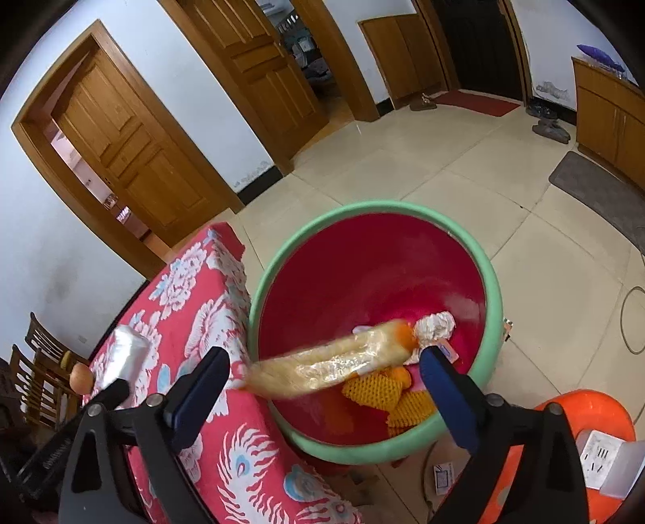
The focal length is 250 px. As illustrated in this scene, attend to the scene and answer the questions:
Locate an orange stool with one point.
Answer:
[585, 419]

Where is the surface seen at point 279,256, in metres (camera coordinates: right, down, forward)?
(-0.051, -0.027, 0.279)

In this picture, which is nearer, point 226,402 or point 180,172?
point 226,402

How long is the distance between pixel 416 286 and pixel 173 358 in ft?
1.080

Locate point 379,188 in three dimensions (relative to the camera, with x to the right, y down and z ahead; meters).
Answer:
(0.277, -0.452, 1.144)

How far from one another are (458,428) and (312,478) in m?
0.120

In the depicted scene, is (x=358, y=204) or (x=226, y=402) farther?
(x=358, y=204)

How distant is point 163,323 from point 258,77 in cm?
201.3

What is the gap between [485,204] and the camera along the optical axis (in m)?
0.808

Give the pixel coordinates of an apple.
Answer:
(82, 377)

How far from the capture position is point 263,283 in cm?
27.3

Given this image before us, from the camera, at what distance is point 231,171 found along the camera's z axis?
1501 millimetres

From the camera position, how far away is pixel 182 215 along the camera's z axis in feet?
5.824

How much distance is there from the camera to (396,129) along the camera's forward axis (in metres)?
1.470

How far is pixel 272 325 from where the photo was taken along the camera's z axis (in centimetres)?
28.0

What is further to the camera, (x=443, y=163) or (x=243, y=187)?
(x=243, y=187)

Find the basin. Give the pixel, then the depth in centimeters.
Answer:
(363, 454), 12.6 centimeters

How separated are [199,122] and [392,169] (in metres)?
1.224

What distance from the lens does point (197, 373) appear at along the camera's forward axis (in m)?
0.085

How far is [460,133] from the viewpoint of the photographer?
115.9cm

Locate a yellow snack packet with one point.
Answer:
(331,365)
